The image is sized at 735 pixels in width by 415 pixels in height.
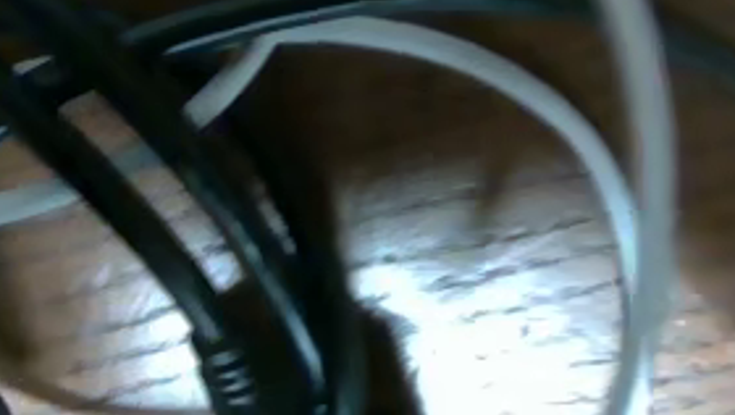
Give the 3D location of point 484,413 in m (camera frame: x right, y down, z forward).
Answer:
(0.015, 0.027, 0.112)

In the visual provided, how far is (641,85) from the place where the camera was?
0.313ft

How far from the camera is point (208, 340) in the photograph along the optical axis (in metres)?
0.097

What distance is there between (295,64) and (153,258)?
1.02 inches

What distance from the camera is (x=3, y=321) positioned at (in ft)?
0.348

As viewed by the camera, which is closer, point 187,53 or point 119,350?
point 187,53

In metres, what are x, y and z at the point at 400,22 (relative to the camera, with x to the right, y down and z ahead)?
(0.004, -0.020, 0.092)

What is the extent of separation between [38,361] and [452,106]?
0.061 metres

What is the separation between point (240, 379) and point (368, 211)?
0.96 inches

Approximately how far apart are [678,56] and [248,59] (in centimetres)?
4.8

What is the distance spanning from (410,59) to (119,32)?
31mm

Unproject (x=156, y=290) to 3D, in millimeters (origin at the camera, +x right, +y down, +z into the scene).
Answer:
(-26, 10, 105)

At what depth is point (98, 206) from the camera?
0.087m

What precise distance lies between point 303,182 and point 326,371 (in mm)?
22

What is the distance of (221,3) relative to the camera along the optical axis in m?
0.085

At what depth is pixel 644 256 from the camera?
0.103 meters

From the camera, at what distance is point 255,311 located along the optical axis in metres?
0.104

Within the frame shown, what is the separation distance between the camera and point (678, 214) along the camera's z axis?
0.332 feet

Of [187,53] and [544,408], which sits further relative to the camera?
[544,408]

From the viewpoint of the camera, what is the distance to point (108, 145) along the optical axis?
0.097m
